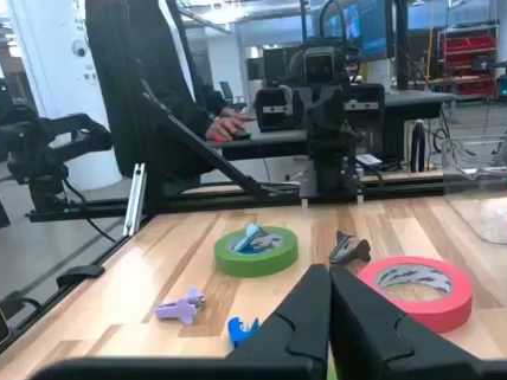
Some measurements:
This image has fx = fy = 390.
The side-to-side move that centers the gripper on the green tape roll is 0.084 meters to the left.
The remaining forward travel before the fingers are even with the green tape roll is 0.357 meters.
